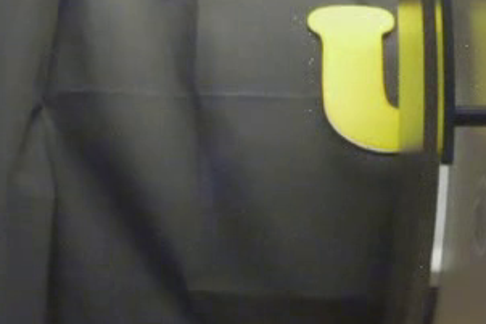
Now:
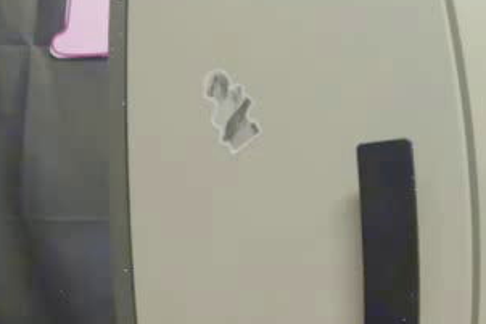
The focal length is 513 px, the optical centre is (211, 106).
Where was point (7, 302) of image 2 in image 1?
[172, 182]
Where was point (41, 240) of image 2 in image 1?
[215, 119]
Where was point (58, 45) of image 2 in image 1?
out of view
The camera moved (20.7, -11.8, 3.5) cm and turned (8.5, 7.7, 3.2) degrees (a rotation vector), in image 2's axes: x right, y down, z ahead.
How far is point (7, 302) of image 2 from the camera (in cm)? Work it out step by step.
In image 1: (172, 182)
Lens distortion: too large to triangulate
Estimated depth: about 86.8 cm
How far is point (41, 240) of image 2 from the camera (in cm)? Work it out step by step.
In image 1: (215, 119)
Lens distortion: too large to triangulate
Estimated depth: about 91.0 cm
